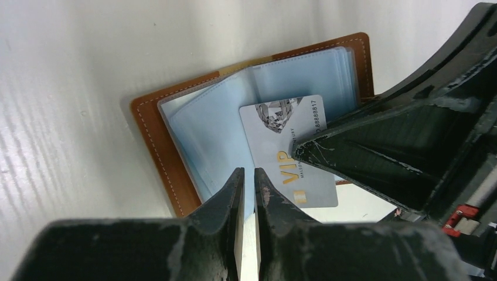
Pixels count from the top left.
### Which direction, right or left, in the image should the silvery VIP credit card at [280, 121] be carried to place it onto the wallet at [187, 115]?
left

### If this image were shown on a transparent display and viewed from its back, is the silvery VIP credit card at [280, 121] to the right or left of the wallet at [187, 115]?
left

